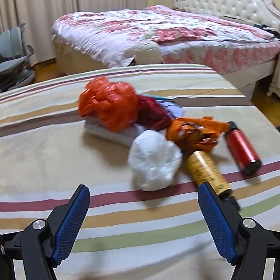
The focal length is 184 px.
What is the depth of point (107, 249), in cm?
12.3
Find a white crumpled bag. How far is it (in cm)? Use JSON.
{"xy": [154, 163], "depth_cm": 15.3}
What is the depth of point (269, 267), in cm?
9.9
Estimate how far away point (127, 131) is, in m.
0.20
